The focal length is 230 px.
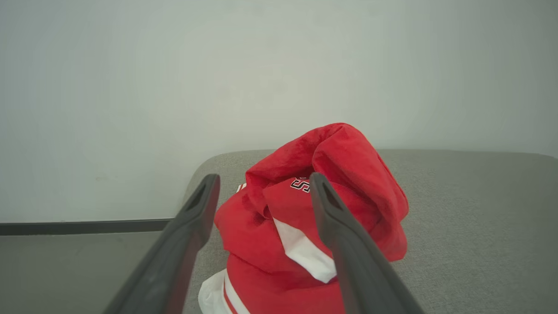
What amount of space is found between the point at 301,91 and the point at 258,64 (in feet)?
0.351

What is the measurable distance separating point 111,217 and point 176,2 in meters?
0.619

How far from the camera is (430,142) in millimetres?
611

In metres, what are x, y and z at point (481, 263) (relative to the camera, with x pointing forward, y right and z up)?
(0.278, 0.265, -0.139)

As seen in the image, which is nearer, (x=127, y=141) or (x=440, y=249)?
(x=440, y=249)

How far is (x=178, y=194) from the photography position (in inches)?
24.70

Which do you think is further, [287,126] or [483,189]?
[287,126]

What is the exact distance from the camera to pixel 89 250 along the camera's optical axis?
23.17 inches

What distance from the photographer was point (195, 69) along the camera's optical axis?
1.485 ft

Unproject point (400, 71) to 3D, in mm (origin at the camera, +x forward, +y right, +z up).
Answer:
(496, 260, 183)

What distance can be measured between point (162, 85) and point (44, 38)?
0.213 m

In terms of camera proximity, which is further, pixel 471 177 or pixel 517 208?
pixel 471 177

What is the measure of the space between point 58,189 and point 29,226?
20.6cm

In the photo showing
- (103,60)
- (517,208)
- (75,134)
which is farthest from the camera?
(75,134)

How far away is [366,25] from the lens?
1.449ft

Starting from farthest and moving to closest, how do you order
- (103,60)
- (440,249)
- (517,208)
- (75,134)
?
1. (75,134)
2. (103,60)
3. (517,208)
4. (440,249)

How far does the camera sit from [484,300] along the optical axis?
0.237 meters

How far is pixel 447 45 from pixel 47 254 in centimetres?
111.8

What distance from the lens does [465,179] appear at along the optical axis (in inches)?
16.65

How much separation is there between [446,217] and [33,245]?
100.6 cm

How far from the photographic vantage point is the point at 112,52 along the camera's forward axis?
41.8 centimetres

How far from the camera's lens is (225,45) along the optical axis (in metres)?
0.436

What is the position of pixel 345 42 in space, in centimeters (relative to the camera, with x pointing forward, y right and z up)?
(45.5, 12.9, 22.4)
